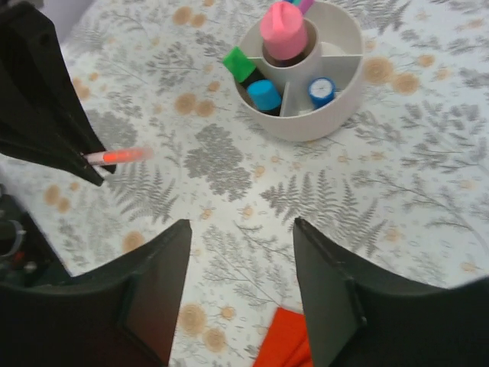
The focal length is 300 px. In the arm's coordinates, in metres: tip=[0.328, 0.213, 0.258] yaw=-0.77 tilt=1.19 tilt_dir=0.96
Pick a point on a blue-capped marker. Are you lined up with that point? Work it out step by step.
Blue-capped marker: at (263, 95)
Going straight down, the gripper lands at: (318, 255)
Offset right in the image ~ -0.022 m
Offset up in the image ~ 0.145 m
Image right, in the arm's axes = (cos(yaw), sin(yaw)) = (cos(-0.77), sin(-0.77)) = (0.718, -0.696)
Image up, in the arm's axes = (-sin(yaw), cos(yaw)) = (0.696, 0.718)
Move = offset right * image right + offset up * image up = -0.022 * (0.718, -0.696) + 0.145 * (0.696, 0.718) = (0.085, 0.119) m
Goal = tip + move = (0.328, 0.213) + (0.085, 0.119) = (0.413, 0.332) m
Distance to move = sqrt(0.085**2 + 0.119**2) = 0.146 m
Lined up (within 0.02 m)? 0.146 >= 0.02, so no
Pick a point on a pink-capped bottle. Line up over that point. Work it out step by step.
Pink-capped bottle: at (283, 27)
Going straight down, the gripper lands at: (318, 255)
Offset right in the image ~ 0.007 m, ignoring height (the point only appears left of the landing spot because of the viewpoint)
Offset up in the image ~ 0.191 m
Image right, in the arm's axes = (cos(yaw), sin(yaw)) = (cos(-0.77), sin(-0.77)) = (0.718, -0.696)
Image up, in the arm's axes = (-sin(yaw), cos(yaw)) = (0.696, 0.718)
Move = offset right * image right + offset up * image up = 0.007 * (0.718, -0.696) + 0.191 * (0.696, 0.718) = (0.138, 0.132) m
Goal = tip + move = (0.328, 0.213) + (0.138, 0.132) = (0.466, 0.345) m
Distance to move = sqrt(0.138**2 + 0.132**2) = 0.191 m
Lined up to begin with (within 0.02 m)? 0.191 >= 0.02, so no
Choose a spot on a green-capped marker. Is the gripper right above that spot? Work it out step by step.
Green-capped marker: at (243, 69)
Going straight down, the gripper lands at: (318, 255)
Offset right in the image ~ -0.056 m
Offset up in the image ~ 0.205 m
Image right, in the arm's axes = (cos(yaw), sin(yaw)) = (cos(-0.77), sin(-0.77)) = (0.718, -0.696)
Image up, in the arm's axes = (-sin(yaw), cos(yaw)) = (0.696, 0.718)
Move = offset right * image right + offset up * image up = -0.056 * (0.718, -0.696) + 0.205 * (0.696, 0.718) = (0.102, 0.186) m
Goal = tip + move = (0.328, 0.213) + (0.102, 0.186) = (0.430, 0.399) m
Distance to move = sqrt(0.102**2 + 0.186**2) = 0.212 m
Lined up (within 0.02 m)? 0.212 >= 0.02, so no
